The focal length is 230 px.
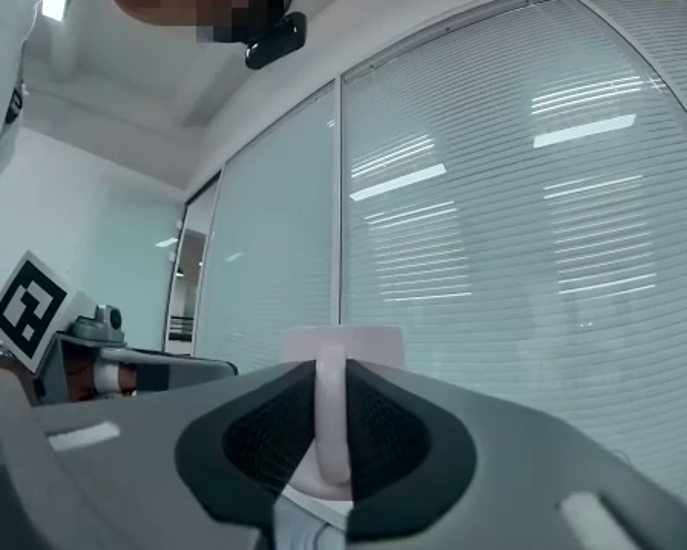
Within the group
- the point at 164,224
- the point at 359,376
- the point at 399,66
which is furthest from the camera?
the point at 164,224

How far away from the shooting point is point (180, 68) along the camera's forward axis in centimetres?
160.8

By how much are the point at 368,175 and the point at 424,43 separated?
2.384ft

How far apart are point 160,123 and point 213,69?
996mm

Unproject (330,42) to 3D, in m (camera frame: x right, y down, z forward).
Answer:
(-0.082, -1.585, 1.132)

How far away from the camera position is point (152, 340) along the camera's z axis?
201.8 centimetres

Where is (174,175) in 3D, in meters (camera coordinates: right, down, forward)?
(-2.035, -1.153, 2.234)

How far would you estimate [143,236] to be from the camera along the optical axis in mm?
1990

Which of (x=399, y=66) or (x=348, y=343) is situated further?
(x=399, y=66)

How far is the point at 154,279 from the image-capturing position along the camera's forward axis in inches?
81.58

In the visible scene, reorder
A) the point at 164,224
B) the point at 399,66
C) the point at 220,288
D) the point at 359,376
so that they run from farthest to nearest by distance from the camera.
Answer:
1. the point at 164,224
2. the point at 220,288
3. the point at 399,66
4. the point at 359,376

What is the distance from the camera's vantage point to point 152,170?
2038 mm

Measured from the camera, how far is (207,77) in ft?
5.918

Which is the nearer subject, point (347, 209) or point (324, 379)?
point (324, 379)

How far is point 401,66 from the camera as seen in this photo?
31.17 inches

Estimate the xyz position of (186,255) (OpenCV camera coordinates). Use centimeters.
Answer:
(-175.4, -19.2, 228.2)

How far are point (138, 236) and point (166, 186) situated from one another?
2.222 ft

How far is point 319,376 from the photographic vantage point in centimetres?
10.5

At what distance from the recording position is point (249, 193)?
135.2 centimetres

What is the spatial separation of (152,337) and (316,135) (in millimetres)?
2543

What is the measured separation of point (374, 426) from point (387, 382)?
18mm

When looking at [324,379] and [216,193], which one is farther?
[216,193]

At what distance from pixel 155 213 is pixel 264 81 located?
71.61 inches
